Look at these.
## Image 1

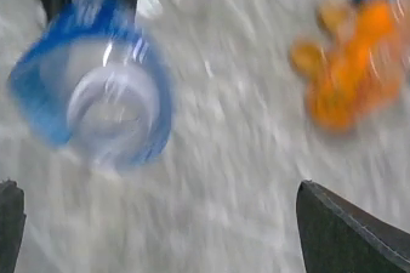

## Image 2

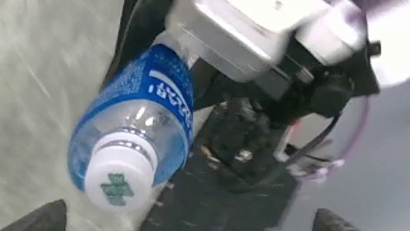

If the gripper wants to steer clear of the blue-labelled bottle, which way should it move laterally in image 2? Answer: right
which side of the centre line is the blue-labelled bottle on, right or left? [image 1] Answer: left
